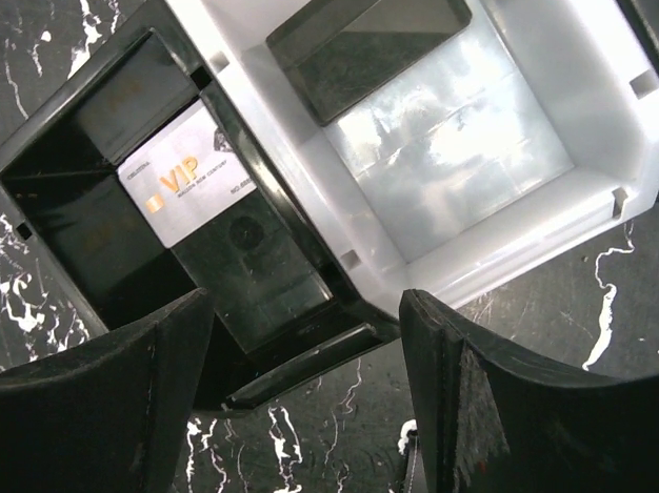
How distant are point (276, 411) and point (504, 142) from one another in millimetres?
218

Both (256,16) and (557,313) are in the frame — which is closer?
(256,16)

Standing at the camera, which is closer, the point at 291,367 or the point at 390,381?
the point at 291,367

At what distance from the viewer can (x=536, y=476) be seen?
0.208 feet

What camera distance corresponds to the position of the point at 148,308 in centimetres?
22.1

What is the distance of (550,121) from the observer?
0.205 meters

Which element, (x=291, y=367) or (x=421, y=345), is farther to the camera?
(x=291, y=367)

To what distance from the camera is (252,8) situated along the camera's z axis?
18.5 cm

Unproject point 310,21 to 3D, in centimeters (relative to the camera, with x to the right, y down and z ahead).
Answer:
(-1.0, -11.5, 21.1)

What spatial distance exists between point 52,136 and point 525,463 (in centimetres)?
21.3

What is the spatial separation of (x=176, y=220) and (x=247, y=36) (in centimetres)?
11.7

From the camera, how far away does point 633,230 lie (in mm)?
212

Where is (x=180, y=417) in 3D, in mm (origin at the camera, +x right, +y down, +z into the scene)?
(-41, 47, 113)

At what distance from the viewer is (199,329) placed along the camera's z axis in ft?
0.428

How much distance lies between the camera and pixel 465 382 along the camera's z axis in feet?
0.276

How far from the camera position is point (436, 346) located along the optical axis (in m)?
0.104

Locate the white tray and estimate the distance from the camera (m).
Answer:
(537, 219), 0.185 m

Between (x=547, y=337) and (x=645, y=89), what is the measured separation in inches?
5.75

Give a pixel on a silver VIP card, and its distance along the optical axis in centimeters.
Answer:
(186,178), 24.3 centimeters
